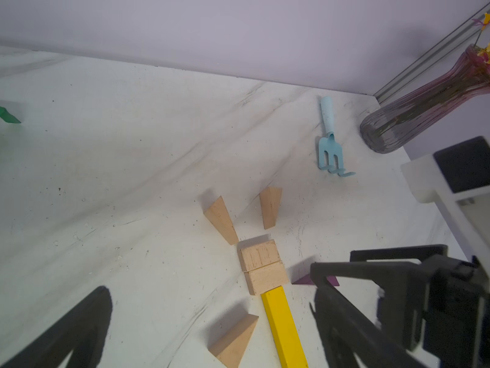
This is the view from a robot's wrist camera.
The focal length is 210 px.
Operator: Find the offset of the wood wedge at column 233, row 337 from the fingertip point, expressed in the gripper frame. Roughly is fine. Reply in plain English.
Robot: I'd say 2 centimetres right, 17 centimetres down and 7 centimetres forward.
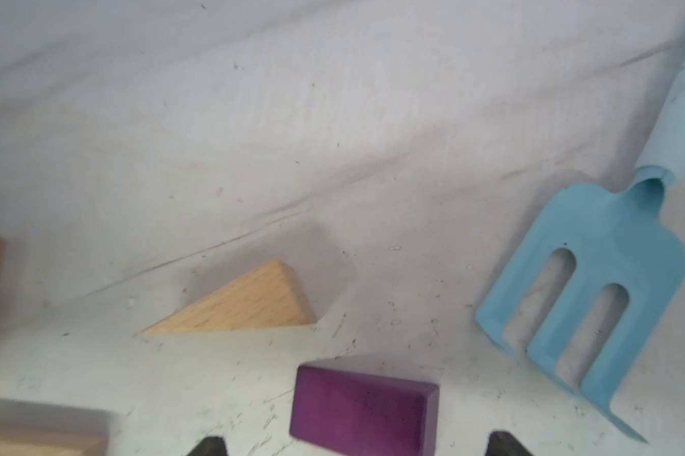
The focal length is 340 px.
Operator: Find the offset of the fork from the fingertip point, expressed in the gripper frame. Roughly is fine. Reply in plain English.
Robot: I'd say 10 centimetres right, 1 centimetre up and 7 centimetres forward.
